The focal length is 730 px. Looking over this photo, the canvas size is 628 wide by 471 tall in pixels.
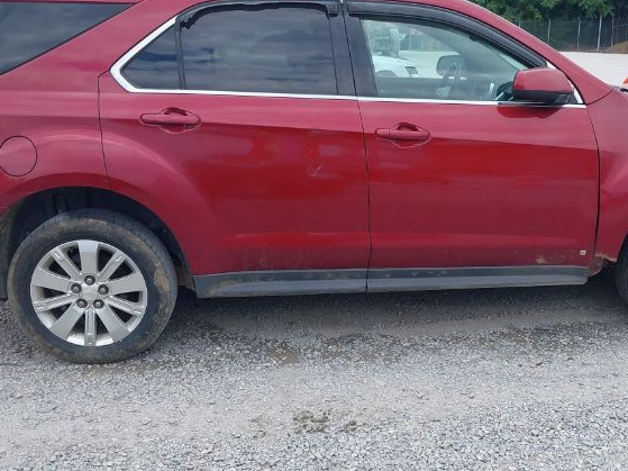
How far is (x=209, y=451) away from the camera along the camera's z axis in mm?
3069

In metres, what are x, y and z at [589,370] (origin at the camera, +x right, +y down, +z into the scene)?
(1.42, 0.69, 3.67)

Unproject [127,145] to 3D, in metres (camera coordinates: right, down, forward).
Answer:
(-0.90, -0.43, 3.65)

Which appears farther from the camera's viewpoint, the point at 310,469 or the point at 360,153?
the point at 360,153

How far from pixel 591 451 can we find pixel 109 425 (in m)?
2.08

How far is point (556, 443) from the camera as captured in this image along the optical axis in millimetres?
3011

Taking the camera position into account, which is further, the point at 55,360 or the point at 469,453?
the point at 55,360

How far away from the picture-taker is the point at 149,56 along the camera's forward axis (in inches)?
148

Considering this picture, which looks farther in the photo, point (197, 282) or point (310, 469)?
point (197, 282)

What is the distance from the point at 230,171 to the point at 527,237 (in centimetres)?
161

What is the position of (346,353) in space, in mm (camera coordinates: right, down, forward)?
(178, 640, 3964)

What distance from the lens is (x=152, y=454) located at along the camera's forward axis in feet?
10.0

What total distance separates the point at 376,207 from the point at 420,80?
74 cm

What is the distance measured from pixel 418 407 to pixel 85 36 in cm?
243

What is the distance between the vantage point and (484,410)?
10.8 ft

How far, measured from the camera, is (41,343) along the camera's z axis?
3858mm

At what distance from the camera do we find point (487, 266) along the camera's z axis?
13.0 ft

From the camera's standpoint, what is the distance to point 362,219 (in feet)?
12.5

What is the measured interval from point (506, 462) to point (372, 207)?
57.6 inches

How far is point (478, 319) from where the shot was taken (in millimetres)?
4341

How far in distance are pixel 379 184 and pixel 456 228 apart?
19.1 inches
